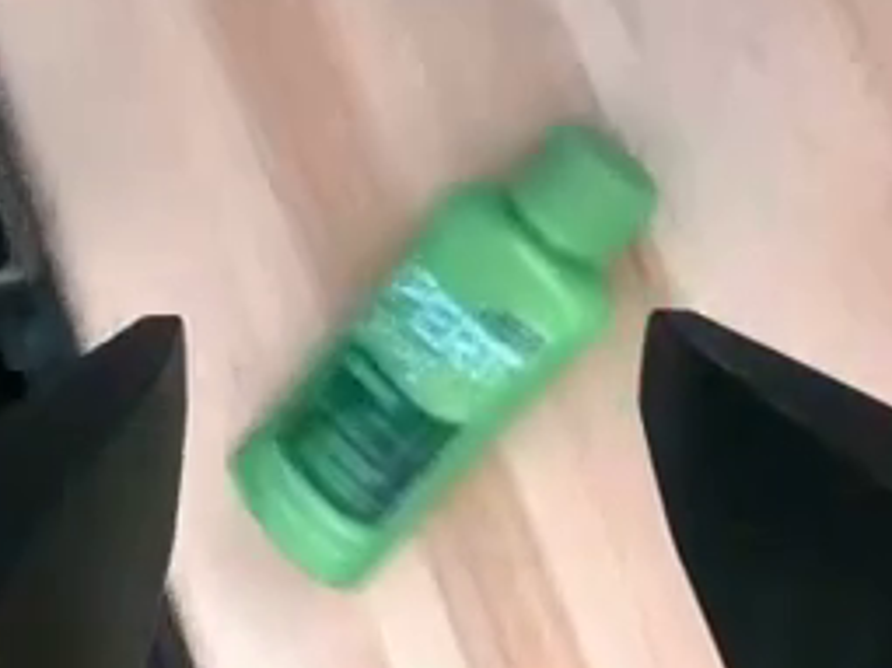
the green bottle longest visible dimension - 9.8 cm
the green bottle depth estimate - 19.3 cm
gripper opening for the green bottle - 3.2 cm
